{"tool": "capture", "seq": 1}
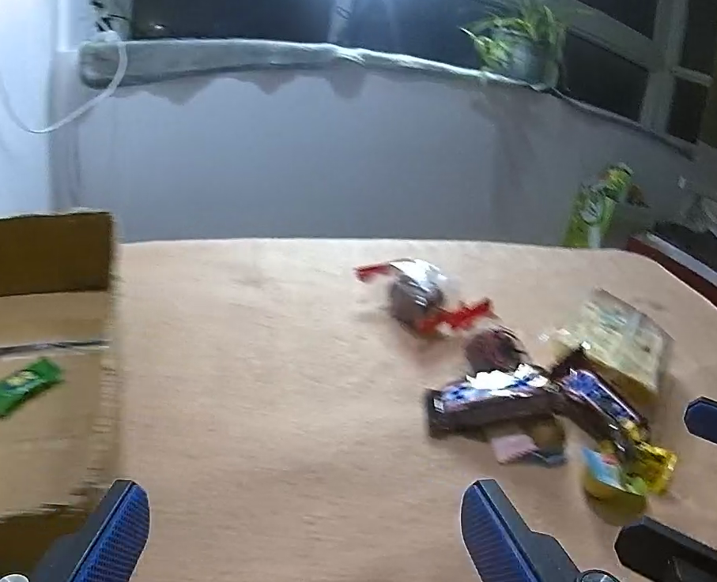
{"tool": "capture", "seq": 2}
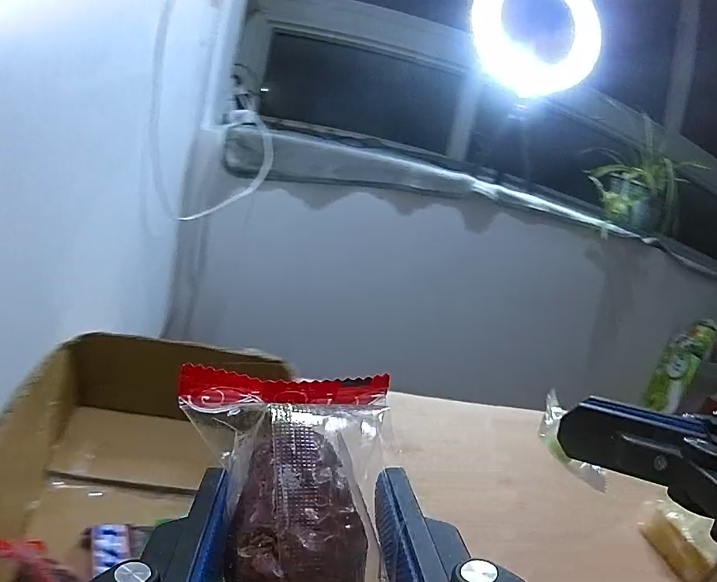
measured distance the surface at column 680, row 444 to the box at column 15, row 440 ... 31 centimetres
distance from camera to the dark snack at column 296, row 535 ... 8 centimetres
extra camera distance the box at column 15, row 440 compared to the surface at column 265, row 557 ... 12 centimetres
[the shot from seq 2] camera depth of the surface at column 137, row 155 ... 43 centimetres
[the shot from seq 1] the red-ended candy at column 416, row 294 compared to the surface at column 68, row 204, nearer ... The red-ended candy at column 416, row 294
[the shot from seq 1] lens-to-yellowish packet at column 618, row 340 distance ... 31 centimetres
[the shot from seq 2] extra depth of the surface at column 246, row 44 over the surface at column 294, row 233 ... 49 centimetres
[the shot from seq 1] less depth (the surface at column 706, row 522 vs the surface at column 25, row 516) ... The surface at column 25, row 516
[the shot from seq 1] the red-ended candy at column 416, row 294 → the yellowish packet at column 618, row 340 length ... 15 centimetres
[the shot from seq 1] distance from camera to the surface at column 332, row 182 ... 86 centimetres
